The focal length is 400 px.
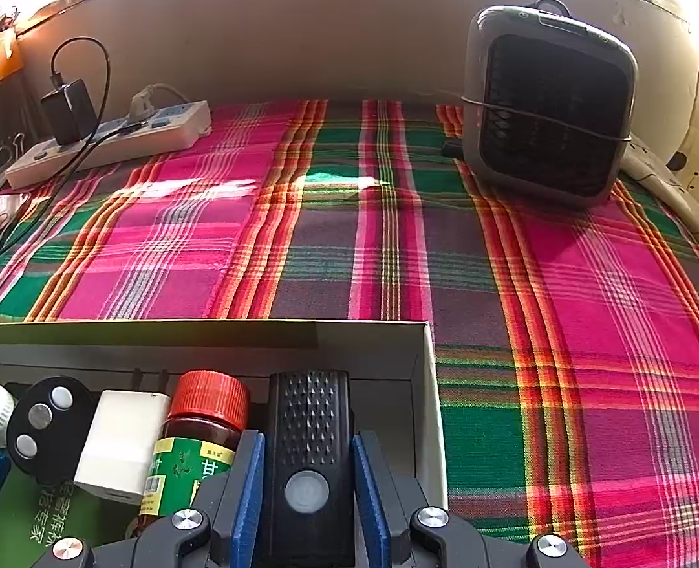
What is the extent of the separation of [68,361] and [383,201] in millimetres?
200

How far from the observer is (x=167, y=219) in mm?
240

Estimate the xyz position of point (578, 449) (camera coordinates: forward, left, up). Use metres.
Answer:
(0.131, -0.095, -0.062)

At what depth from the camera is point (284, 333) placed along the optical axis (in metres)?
0.13

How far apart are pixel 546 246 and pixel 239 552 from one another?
0.23 m

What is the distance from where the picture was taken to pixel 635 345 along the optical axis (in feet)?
0.55

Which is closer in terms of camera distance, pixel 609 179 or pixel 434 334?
pixel 434 334

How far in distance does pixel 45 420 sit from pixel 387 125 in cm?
34.2

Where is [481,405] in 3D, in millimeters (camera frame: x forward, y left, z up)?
(147, -53, -46)

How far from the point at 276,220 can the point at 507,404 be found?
165mm

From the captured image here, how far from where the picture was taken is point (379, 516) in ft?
0.25

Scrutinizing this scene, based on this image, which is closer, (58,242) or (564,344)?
(564,344)

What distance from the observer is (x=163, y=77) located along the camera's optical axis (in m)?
0.42

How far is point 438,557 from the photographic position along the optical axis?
0.211 ft

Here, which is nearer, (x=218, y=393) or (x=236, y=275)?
(x=218, y=393)

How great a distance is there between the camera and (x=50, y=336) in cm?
13.9

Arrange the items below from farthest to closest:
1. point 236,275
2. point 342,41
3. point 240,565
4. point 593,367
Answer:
point 342,41 > point 236,275 > point 593,367 > point 240,565

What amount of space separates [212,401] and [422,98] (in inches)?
15.96

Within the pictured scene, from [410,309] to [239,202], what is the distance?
140mm

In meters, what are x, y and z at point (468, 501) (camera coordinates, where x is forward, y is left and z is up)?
(0.119, -0.044, -0.073)

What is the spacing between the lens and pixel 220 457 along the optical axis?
0.10m

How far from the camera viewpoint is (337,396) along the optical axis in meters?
0.12

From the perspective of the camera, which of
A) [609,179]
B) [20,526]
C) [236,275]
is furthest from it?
[609,179]
